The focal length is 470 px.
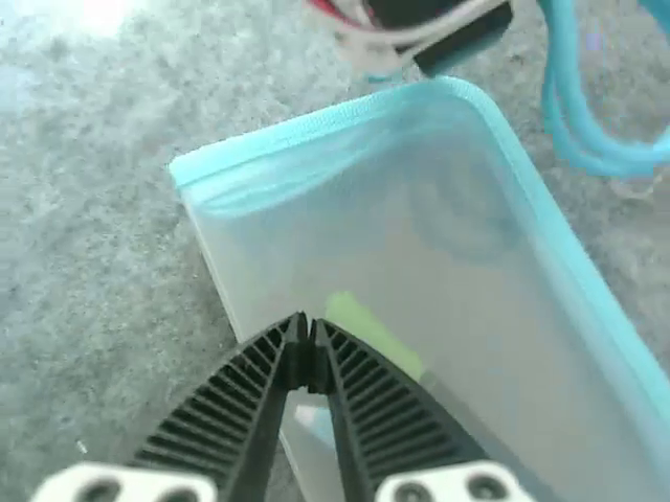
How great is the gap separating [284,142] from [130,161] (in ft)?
0.226

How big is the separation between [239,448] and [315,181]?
12.3 centimetres

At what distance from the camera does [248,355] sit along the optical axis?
0.366 ft

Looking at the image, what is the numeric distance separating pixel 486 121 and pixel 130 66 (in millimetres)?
162

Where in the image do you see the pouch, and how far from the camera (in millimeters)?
(450, 261), 188 millimeters

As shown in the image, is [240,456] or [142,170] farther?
[142,170]

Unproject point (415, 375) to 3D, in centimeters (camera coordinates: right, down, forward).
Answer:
(2.5, 4.4, 16.6)

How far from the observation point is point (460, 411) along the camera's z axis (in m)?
0.163

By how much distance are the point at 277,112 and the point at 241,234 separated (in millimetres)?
63

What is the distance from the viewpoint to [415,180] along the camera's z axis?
0.200 meters

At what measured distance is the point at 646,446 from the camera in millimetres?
170

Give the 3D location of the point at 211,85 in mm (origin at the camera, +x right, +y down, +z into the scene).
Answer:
(-60, -75, 214)

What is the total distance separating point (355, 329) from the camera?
16.9 centimetres

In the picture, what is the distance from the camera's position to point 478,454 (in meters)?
0.083

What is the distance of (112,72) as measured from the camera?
0.702 ft

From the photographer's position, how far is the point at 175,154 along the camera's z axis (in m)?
0.203

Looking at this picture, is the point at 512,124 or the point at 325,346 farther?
the point at 512,124

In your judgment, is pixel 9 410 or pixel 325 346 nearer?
pixel 325 346
